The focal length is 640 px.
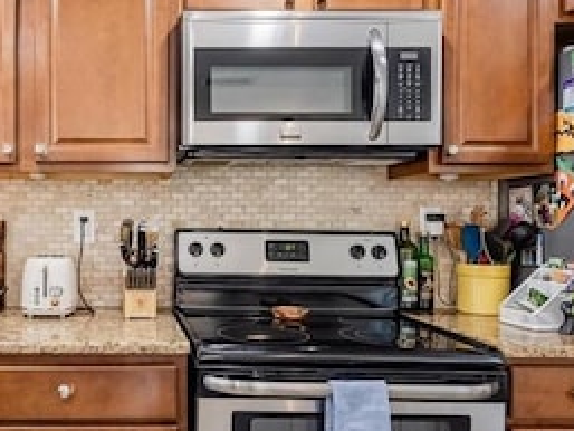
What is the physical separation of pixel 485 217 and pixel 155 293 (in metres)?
1.27

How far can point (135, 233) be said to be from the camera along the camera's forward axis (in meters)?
2.25

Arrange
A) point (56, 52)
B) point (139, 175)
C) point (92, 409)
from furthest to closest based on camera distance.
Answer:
point (139, 175), point (56, 52), point (92, 409)

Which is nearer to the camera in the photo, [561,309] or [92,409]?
[92,409]

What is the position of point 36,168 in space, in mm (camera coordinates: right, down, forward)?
(-792, -150, 1903)

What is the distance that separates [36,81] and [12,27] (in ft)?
0.59

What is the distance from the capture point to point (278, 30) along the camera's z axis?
1.98m

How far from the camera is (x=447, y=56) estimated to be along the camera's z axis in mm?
2213

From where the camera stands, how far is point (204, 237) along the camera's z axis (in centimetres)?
229

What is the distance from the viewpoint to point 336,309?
2348 millimetres

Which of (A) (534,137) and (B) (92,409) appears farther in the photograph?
(A) (534,137)

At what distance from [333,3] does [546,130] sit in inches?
30.8

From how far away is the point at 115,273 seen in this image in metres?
2.25

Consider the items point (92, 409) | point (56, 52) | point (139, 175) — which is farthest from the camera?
point (139, 175)

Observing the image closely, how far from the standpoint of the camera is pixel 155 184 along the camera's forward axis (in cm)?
229

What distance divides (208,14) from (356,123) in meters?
0.55

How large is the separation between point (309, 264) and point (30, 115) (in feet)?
3.63

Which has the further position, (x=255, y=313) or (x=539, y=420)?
(x=255, y=313)

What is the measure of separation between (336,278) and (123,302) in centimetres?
77

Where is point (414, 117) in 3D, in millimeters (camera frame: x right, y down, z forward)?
(357, -295, 2080)

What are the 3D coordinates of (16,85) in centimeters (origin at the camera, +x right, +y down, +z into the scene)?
(-84, -41, 186)

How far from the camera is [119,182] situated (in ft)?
7.39

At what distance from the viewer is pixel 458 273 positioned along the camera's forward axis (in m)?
2.48
